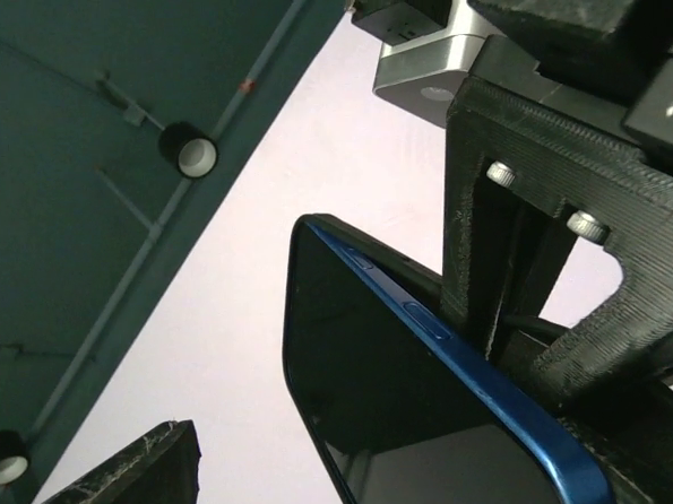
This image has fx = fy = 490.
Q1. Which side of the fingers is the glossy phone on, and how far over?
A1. 1.2 cm right.

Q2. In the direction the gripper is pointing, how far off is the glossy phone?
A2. 1.5 cm.

